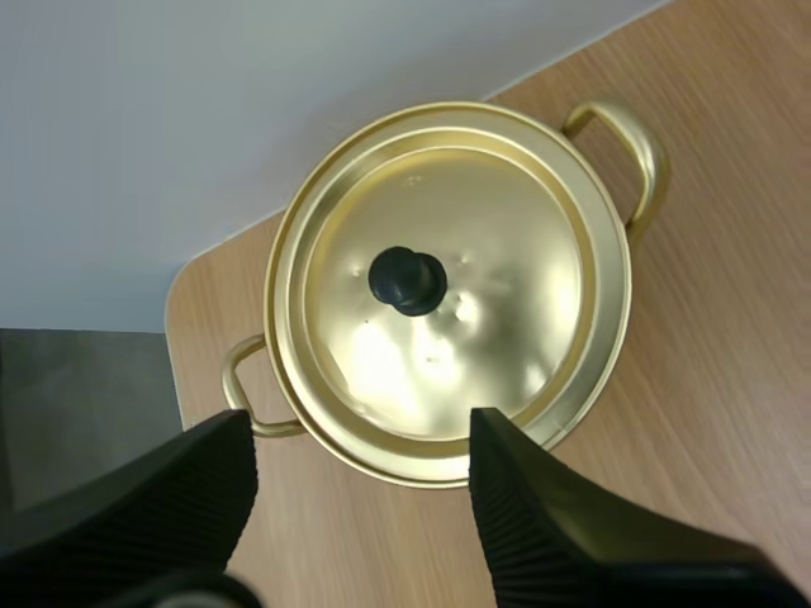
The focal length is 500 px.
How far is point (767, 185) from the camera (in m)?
0.23
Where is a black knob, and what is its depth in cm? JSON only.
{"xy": [407, 280], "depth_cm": 19.4}
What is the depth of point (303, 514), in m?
0.32
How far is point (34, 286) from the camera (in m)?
0.34
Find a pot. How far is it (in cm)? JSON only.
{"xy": [610, 337], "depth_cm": 18.6}
